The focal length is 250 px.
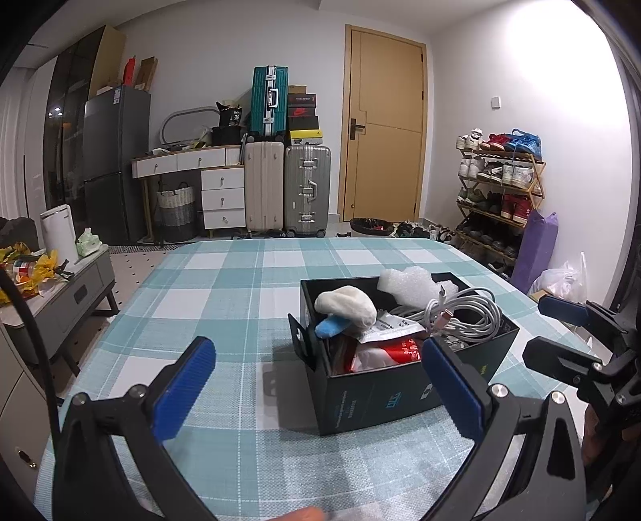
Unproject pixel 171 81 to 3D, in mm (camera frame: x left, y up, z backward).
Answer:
(1413, 1769, -1522)

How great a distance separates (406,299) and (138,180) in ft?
7.832

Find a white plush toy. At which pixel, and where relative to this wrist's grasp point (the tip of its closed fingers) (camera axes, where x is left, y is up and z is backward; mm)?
(347, 307), offset (-18, 9, -26)

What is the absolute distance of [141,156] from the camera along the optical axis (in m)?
1.653

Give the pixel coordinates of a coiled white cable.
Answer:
(465, 317)

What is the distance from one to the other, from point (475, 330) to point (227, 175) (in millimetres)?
1884

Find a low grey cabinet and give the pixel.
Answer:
[76, 289]

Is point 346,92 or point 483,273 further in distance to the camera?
point 346,92

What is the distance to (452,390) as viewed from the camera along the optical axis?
0.078 m

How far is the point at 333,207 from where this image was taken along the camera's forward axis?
241.3 cm

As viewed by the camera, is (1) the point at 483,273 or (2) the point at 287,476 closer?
(2) the point at 287,476

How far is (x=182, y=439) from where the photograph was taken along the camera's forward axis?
0.132 metres

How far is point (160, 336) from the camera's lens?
0.235 m

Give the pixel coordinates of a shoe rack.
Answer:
(501, 188)

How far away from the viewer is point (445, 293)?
213mm

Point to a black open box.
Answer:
(381, 397)

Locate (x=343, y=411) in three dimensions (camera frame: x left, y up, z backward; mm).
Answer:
(-16, -96, -142)

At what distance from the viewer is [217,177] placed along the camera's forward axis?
1.678 metres

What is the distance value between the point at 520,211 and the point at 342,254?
4.303ft

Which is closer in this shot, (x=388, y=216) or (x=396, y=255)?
(x=396, y=255)

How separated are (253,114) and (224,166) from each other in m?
0.455

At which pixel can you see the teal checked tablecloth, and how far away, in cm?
(224, 289), 34.8 cm

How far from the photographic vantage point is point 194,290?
1.108 ft
